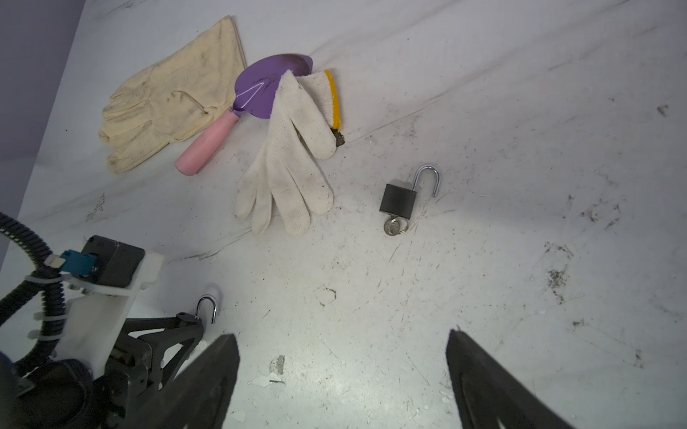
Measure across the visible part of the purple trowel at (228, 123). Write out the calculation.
True span ~ 19.6 cm
Edges: (183, 173), (292, 54)
Span in the image = sqrt((292 - 183)**2 + (173 - 54)**2) = 161 px
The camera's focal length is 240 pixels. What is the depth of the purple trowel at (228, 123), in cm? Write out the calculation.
Distance = focal length * true span / span in the image = 240 * 19.6 / 161 = 29.2 cm
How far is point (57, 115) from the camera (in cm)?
41.5
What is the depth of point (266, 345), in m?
0.27
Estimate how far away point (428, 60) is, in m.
0.27
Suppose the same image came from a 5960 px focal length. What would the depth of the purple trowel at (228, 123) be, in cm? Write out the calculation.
Distance = focal length * true span / span in the image = 5960 * 19.6 / 161 = 725.6 cm
